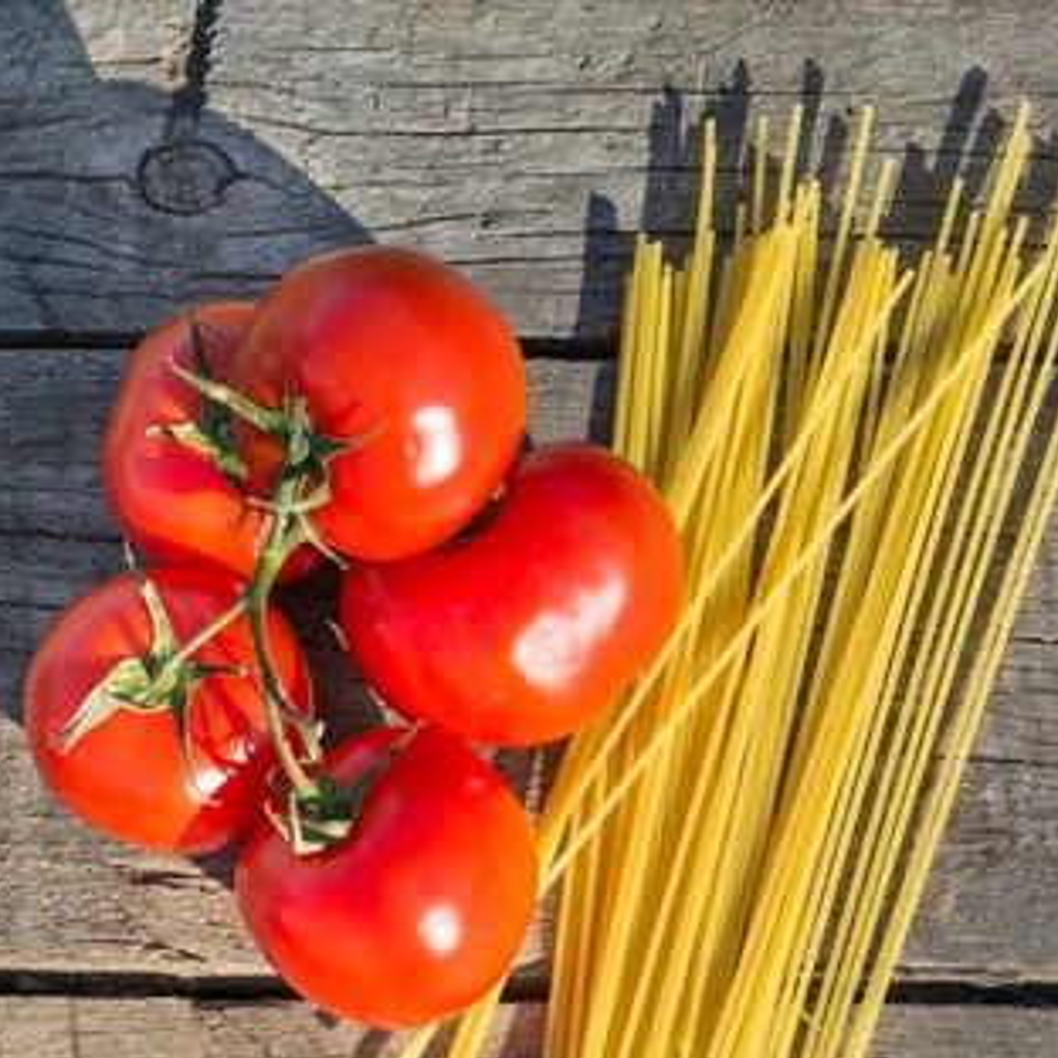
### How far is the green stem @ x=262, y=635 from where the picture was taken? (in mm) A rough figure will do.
501

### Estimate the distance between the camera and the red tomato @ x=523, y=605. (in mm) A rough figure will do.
547

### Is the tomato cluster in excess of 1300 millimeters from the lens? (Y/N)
N

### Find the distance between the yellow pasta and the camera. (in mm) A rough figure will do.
600

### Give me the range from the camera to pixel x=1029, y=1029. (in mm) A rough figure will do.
611

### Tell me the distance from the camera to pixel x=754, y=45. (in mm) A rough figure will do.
651

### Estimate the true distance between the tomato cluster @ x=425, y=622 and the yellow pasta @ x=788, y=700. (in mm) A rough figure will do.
90

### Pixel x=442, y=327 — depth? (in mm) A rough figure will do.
531

